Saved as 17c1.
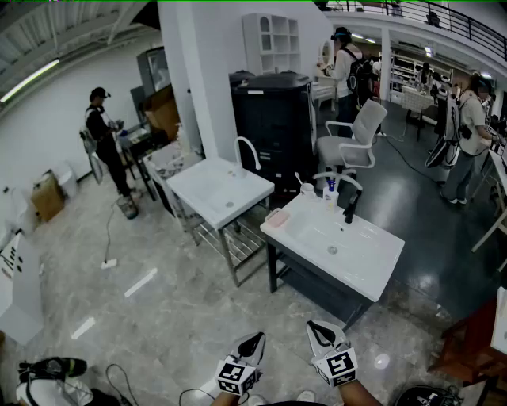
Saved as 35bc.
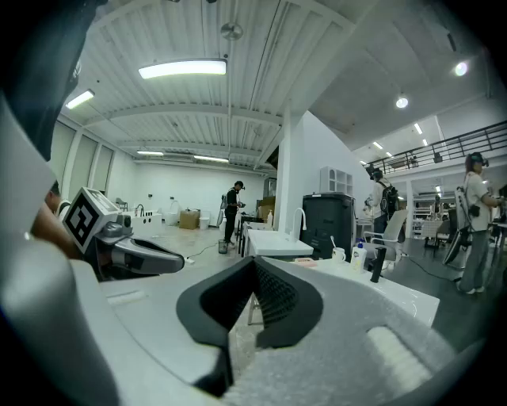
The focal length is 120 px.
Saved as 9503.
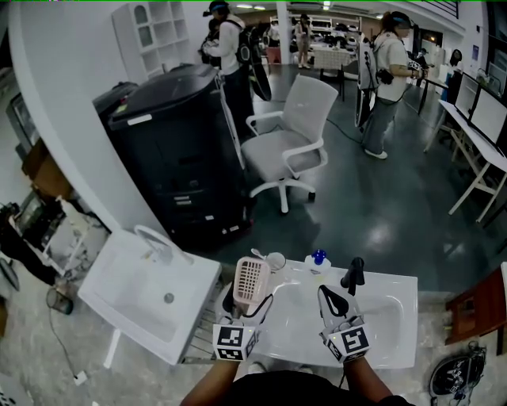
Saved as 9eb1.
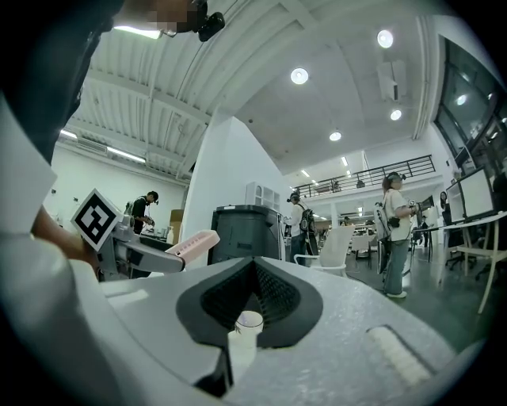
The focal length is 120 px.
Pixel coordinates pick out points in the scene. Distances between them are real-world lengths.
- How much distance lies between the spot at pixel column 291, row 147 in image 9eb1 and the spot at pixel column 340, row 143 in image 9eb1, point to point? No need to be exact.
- 247 cm.
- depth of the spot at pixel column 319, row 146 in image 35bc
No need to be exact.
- 260 cm.
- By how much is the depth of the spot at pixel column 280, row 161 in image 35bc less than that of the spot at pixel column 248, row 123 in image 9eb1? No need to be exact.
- 235 cm.
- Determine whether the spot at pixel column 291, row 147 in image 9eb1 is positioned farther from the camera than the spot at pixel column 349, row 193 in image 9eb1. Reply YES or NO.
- YES.
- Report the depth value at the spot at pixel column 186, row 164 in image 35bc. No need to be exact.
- 430 cm.
